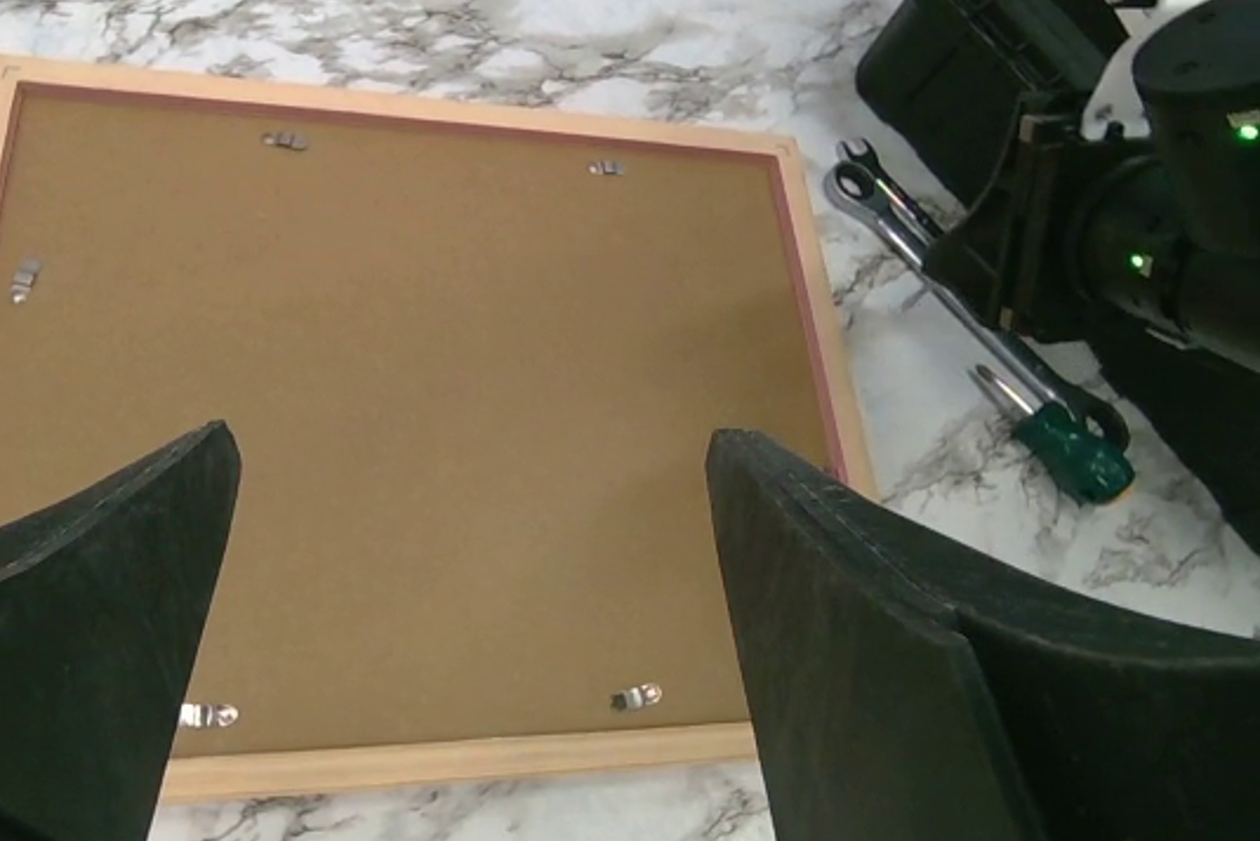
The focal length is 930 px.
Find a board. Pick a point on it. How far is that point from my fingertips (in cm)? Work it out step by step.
Where the fingertips would meet: at (477, 455), depth ≈ 14.9 cm
Board: at (472, 326), depth ≈ 45.6 cm
Ahead = object depth − fingertip depth = 45.6 − 14.9 = 30.7 cm
Right of the fingertips ≈ -1.6 cm
Down from the fingertips ≈ -2.5 cm
Distance = √(ahead² + right² + down²) = √(30.7² + (-1.6)² + (-2.5)²) = 30.8 cm
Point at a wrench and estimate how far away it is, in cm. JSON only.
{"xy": [858, 187], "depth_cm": 56.8}
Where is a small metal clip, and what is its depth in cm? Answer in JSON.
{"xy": [634, 698], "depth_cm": 40.0}
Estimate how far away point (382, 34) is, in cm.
53.3
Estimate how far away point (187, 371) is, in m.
0.412
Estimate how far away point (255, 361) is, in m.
0.422
